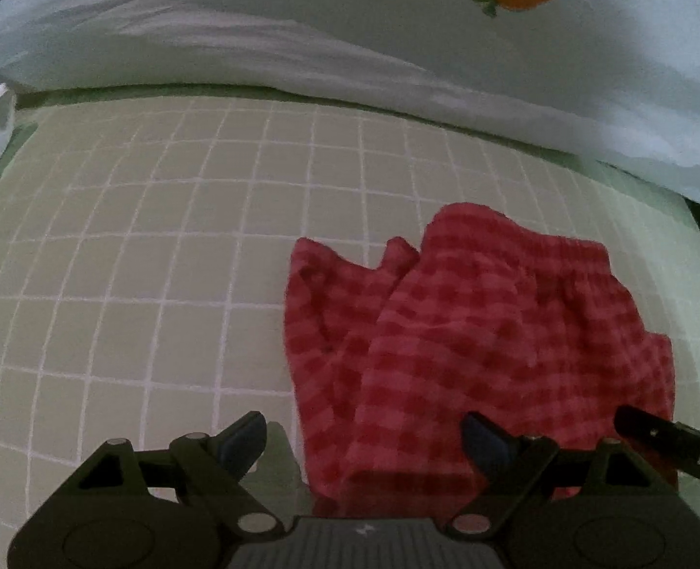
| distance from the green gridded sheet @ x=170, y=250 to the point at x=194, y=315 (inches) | 2.1 |
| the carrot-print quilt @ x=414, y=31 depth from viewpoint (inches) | 9.5 |
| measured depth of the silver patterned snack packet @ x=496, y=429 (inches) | no silver patterned snack packet in this image |
